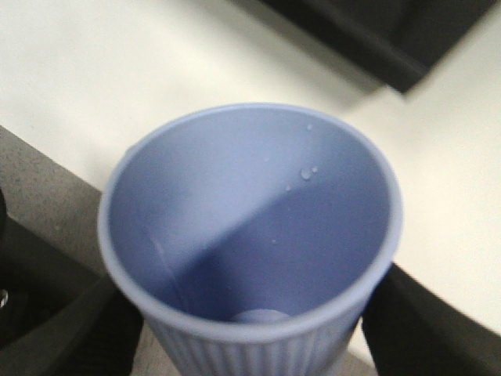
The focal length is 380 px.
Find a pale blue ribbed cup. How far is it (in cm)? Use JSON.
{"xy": [251, 217], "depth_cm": 15.8}
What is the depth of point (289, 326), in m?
0.074
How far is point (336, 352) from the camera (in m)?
0.102
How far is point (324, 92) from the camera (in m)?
0.368
